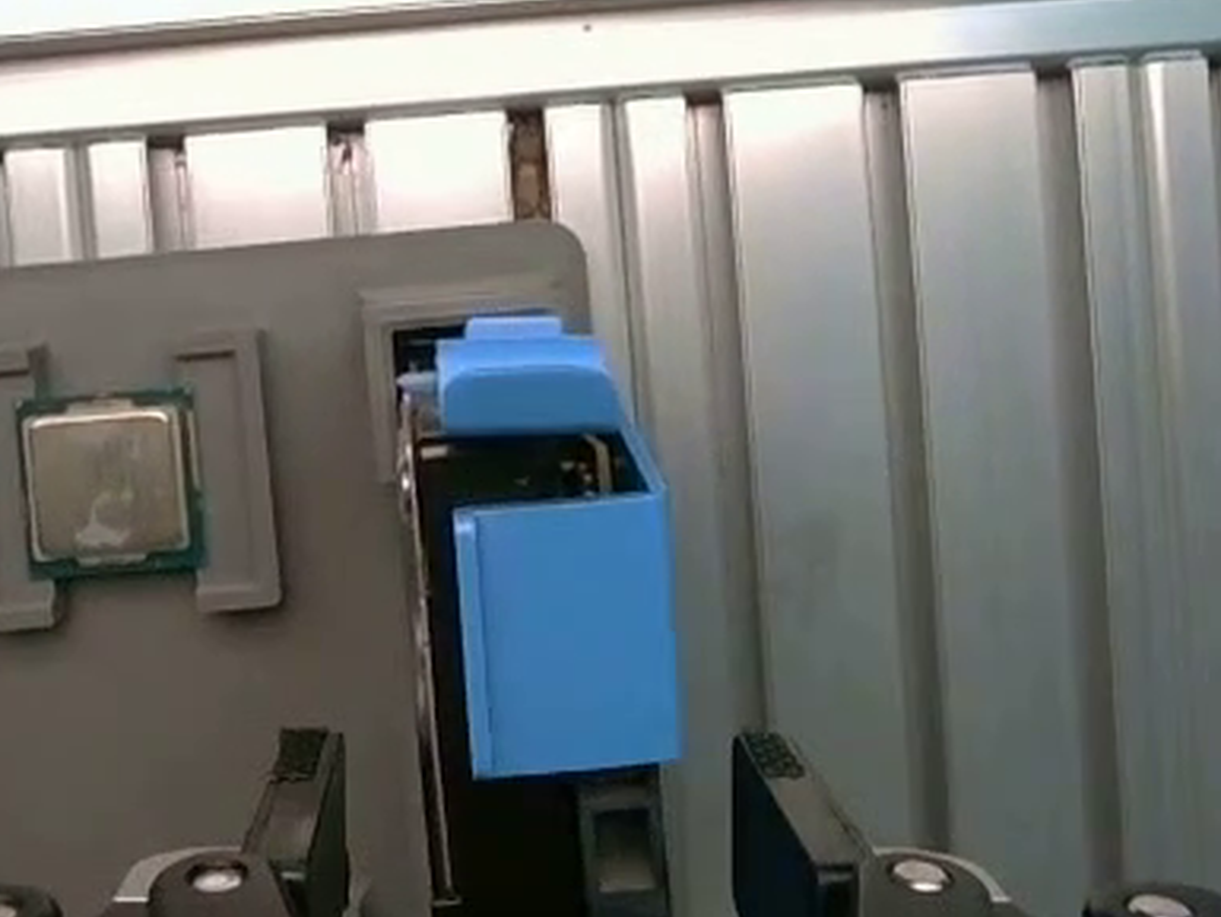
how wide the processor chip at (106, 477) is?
I'd estimate 3.5 centimeters.

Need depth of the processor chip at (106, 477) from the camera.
The depth is 25.9 centimeters.

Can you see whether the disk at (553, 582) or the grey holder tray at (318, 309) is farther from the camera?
The grey holder tray, by depth.

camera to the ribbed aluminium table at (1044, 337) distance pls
Somewhere near 28.4 centimeters.

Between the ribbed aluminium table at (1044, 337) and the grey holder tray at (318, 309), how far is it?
Around 16.4 centimeters, point to point.

